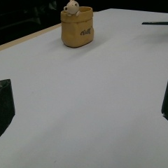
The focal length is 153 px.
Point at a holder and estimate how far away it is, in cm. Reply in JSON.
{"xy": [77, 26], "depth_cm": 34.6}
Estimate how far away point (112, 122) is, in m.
0.19
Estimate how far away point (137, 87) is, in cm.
23.7
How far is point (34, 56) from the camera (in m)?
0.36
